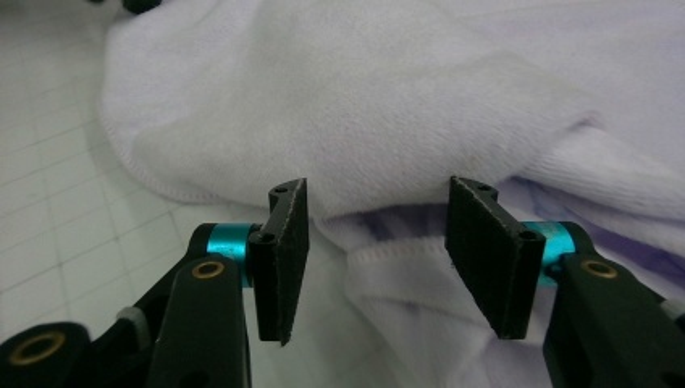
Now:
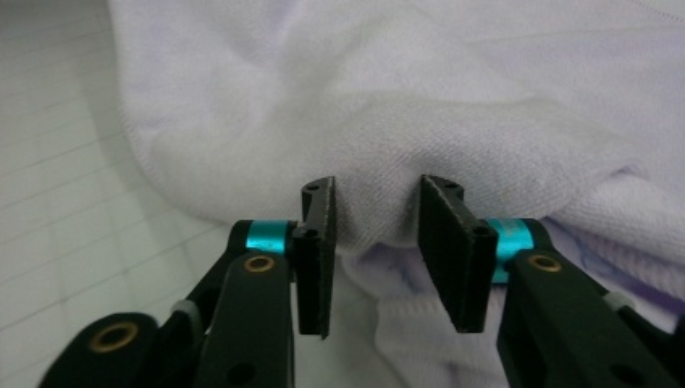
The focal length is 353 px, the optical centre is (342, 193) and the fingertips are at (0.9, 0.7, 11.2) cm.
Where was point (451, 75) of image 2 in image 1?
[418, 31]
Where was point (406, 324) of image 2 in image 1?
[369, 269]
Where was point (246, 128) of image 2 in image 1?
[220, 119]
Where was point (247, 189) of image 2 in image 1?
[223, 169]
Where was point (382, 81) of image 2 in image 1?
[352, 53]
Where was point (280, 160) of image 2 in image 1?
[251, 143]
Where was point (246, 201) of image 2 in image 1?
[223, 179]
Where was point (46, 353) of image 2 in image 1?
[42, 312]
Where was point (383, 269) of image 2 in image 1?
[353, 224]
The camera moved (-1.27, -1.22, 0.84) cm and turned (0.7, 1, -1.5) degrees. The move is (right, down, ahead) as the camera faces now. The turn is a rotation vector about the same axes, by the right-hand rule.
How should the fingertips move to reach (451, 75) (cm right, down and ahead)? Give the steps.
Match in image 1: (418, 31)
Lens distortion: small
Without the rotation = (418, 31) rotated by (-0.7, -1, 1.5) degrees = (415, 39)
Disparity in x = 415 - 451 = -36 px
Pixels from centre = 415 - 342 = 73 px
Depth = (focal length * move right - pixels from centre * move ahead) / disparity = (353 * (-1.27) - 73 * 0.84) / (-36) = (-448.31 - 61.32) / (-36) = -509.63 / (-36) = 14.2 cm
Right of the camera = (x - centre x) * depth / focal length = (451 - 342) * 14.2 / 353 = 4.4 cm
Down from the camera = (y - centre y) * depth / focal length = (75 - 193) * 14.2 / 353 = -4.7 cm
Offset = (right, down, depth) - fingertips = (4.4, -4.7, 14.2) - (0.9, 0.7, 11.2) = (3.5, -5.4, 3.0) cm
Is that point where the fingertips would close? no
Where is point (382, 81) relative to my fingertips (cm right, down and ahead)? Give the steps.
Match in image 1: (352, 53)
Lens distortion: small
Without the rotation = (352, 53) rotated by (-0.7, -1, 1.5) degrees = (349, 58)
Disparity in x = 349 - 382 = -33 px
Pixels from centre = 349 - 342 = 7 px
Depth = (focal length * move right - pixels from centre * move ahead) / disparity = (353 * (-1.27) - 7 * 0.84) / (-33) = (-448.31 - 5.88) / (-33) = -454.19 / (-33) = 13.8 cm
Right of the camera = (x - centre x) * depth / focal length = (382 - 342) * 13.8 / 353 = 1.6 cm
Down from the camera = (y - centre y) * depth / focal length = (81 - 193) * 13.8 / 353 = -4.4 cm
Offset = (right, down, depth) - fingertips = (1.6, -4.4, 13.8) - (0.9, 0.7, 11.2) = (0.7, -5.1, 2.6) cm
Is that point where the fingertips would close? no
